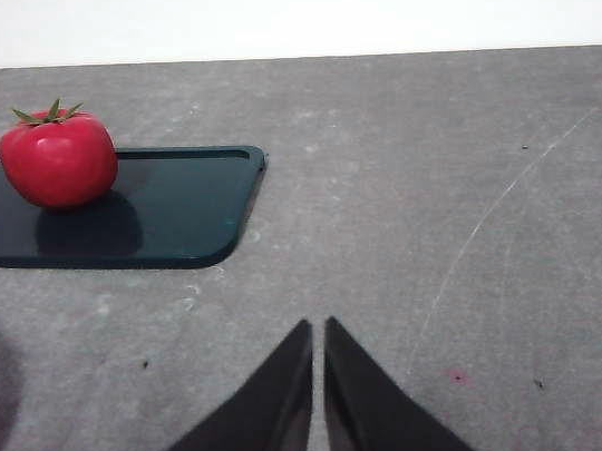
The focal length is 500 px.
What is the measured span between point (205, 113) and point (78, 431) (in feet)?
1.248

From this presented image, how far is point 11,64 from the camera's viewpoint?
2.423 feet

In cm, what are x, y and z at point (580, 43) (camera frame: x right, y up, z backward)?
(37.0, 24.1, -65.3)

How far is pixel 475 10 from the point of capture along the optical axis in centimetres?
64.3

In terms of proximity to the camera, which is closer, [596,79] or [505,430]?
[505,430]

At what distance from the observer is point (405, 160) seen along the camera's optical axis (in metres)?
0.429

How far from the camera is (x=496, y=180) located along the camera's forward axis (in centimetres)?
39.0

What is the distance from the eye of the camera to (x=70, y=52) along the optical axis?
2.370 ft

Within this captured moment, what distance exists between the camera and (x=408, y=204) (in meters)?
0.373

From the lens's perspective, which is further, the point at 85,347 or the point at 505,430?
the point at 85,347

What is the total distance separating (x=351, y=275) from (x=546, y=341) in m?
0.113

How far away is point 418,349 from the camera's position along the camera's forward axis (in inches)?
10.30

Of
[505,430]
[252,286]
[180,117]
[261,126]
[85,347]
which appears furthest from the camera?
[180,117]

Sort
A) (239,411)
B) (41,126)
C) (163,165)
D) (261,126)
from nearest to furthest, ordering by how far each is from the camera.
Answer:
(239,411), (41,126), (163,165), (261,126)

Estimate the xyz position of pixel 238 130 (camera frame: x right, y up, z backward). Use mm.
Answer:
(-63, 95, -505)

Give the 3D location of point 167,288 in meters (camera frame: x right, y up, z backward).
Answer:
(-0.083, -0.039, -0.316)

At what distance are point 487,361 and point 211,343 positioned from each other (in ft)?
0.474

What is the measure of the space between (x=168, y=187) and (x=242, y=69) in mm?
310

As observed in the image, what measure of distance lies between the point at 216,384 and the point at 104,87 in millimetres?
506

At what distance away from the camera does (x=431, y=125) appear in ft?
1.584

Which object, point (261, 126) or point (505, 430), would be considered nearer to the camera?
point (505, 430)

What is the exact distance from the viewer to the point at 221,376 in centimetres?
25.8

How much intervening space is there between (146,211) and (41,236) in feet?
0.238
